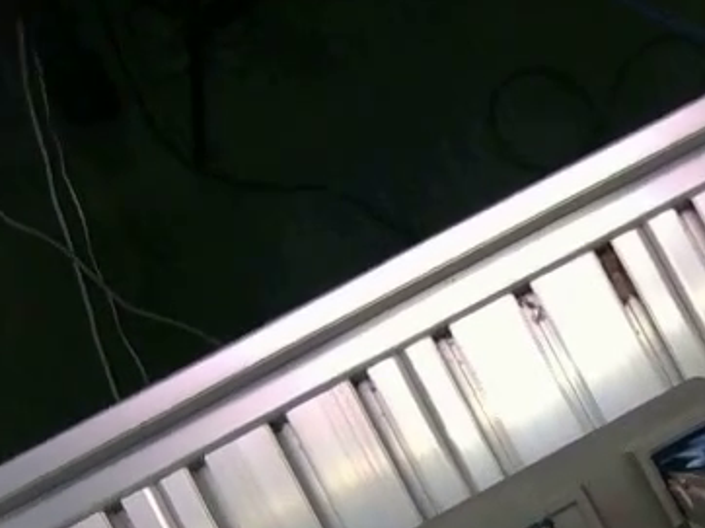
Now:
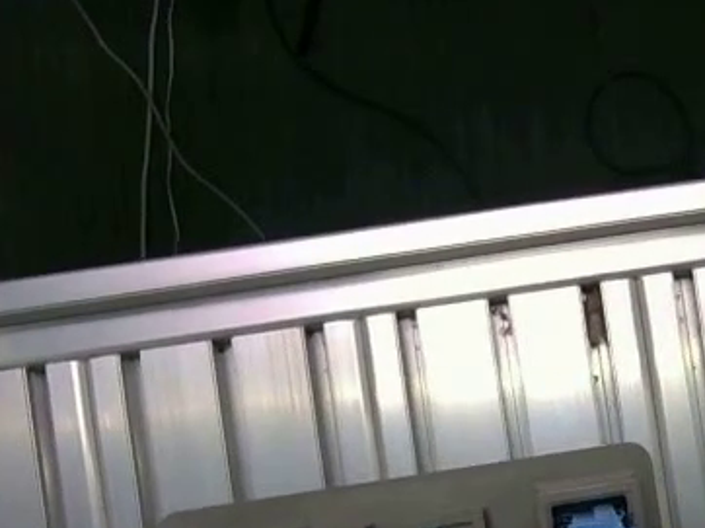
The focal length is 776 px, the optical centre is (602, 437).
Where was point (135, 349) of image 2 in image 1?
[199, 457]
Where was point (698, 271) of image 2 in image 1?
[697, 199]
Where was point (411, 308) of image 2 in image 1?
[444, 326]
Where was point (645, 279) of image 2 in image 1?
[651, 223]
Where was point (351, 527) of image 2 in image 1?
out of view
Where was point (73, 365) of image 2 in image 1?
[146, 492]
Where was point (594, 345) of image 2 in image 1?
[626, 302]
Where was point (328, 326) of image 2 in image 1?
[371, 371]
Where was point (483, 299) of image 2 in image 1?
[509, 293]
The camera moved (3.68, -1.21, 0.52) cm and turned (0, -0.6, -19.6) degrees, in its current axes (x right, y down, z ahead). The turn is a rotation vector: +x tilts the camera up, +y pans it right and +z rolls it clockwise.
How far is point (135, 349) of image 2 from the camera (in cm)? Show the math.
Match in image 1: (199, 457)
Lens distortion: small
Corrected for the turn = (199, 457) rotated by (0, 0.6, 19.6) degrees = (226, 323)
Parallax in x = 226 − 135 = 91 px
Pixels from centre = 226 − 602 = -376 px
Depth = (focal length × move right − pixels from centre × move ahead) ÷ parallax = (776 × 3.68 − (-376) × 0.52) ÷ 91 = (2855.68 − (-195.52)) ÷ 91 = 3051.2 ÷ 91 = 33.5 cm
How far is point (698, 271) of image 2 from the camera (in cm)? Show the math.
Match in image 1: (697, 199)
Lens distortion: small
Corrected for the turn = (697, 199) rotated by (0, 0.6, 19.6) degrees = (780, 246)
Parallax in x = 780 − 698 = 82 px
Pixels from centre = 780 − 602 = 178 px
Depth = (focal length × move right − pixels from centre × move ahead) ÷ parallax = (776 × 3.68 − 178 × 0.52) ÷ 82 = (2855.68 − 92.56) ÷ 82 = 2763.12 ÷ 82 = 33.7 cm
